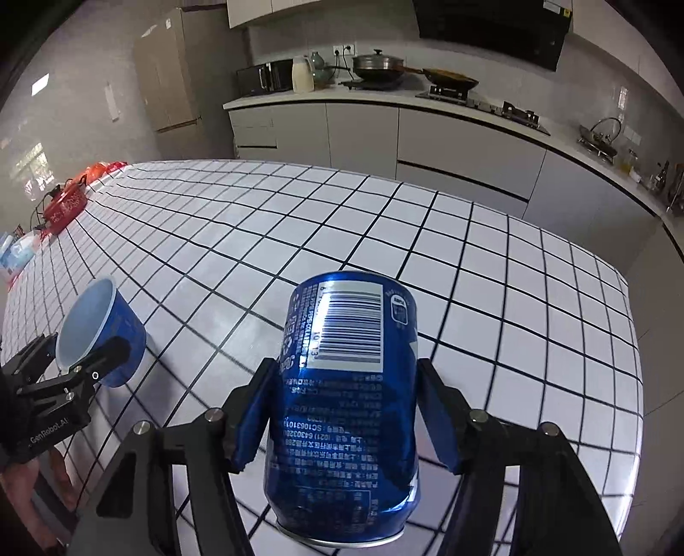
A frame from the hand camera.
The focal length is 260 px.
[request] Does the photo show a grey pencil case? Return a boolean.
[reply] False
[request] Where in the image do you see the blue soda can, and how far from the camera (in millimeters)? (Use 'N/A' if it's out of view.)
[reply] (346, 411), 81 mm
